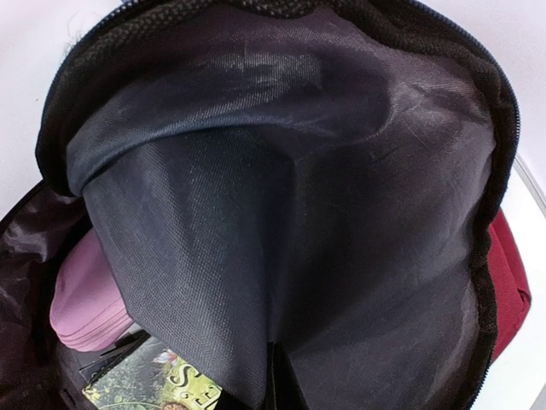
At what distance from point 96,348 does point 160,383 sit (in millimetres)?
54

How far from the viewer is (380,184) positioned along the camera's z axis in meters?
0.153

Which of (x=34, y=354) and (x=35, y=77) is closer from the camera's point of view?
(x=34, y=354)

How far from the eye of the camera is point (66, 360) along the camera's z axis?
0.572 ft

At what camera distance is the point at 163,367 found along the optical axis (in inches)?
5.35

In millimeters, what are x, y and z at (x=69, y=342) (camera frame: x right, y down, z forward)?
(-127, 88, 146)

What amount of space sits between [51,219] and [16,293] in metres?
0.069

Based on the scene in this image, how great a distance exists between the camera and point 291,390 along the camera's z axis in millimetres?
64

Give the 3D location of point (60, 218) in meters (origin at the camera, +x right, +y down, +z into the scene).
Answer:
(-0.140, 0.009, 0.166)

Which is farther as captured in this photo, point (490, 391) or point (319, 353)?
point (490, 391)

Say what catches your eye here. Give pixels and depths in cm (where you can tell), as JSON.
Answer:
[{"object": "book", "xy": [145, 380], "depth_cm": 13.4}, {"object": "pink case", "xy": [86, 291]}]

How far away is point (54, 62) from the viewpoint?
258 millimetres

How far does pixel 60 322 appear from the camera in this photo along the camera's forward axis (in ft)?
0.479

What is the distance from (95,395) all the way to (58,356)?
3.24 inches

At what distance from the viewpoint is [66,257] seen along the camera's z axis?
6.96 inches

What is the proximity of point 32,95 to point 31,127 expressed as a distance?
0.148ft

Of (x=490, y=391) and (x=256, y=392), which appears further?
(x=490, y=391)

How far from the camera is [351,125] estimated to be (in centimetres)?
14.7
